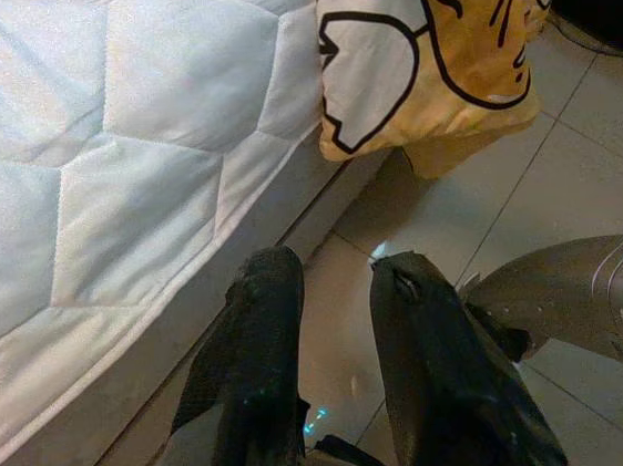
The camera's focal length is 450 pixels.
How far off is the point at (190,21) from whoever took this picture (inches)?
11.8 in
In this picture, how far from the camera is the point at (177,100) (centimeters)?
29.5 cm
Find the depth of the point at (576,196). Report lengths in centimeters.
96.0 cm
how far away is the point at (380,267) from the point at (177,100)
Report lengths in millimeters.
243 mm
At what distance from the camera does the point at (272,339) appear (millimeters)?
68 mm
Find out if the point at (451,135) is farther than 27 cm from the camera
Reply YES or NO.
YES
